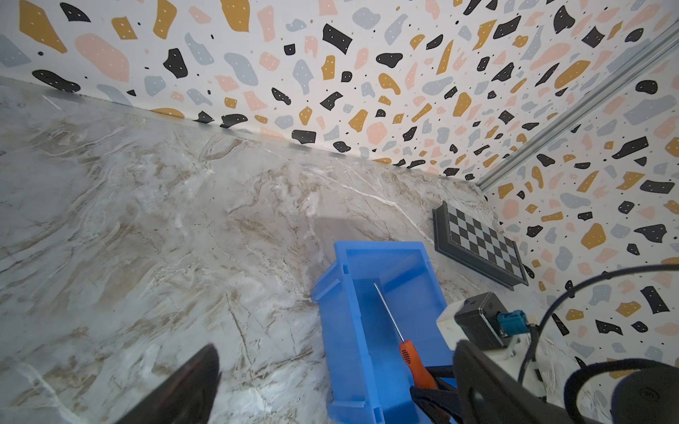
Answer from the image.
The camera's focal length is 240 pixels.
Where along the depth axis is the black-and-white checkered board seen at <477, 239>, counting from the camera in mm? Somewhere near 575 mm.
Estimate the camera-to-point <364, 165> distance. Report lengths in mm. The camera is 591 mm from point <364, 165>.
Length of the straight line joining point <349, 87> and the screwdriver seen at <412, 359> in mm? It comes to 449 mm.
